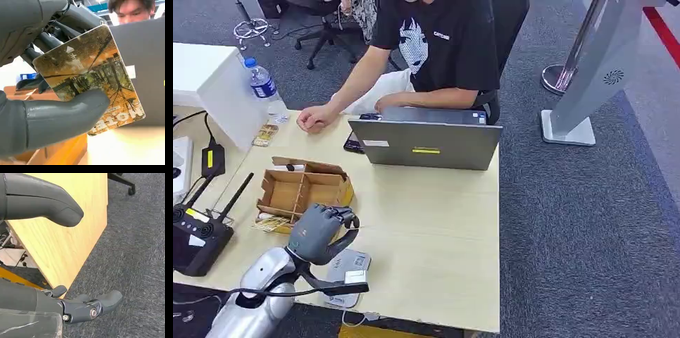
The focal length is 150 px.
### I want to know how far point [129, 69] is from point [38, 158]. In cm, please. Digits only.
26.8

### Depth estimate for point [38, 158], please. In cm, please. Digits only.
17.6

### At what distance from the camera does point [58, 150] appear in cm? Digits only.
21.2

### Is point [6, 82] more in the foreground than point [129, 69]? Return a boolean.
False

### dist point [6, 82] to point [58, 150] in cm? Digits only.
48.6

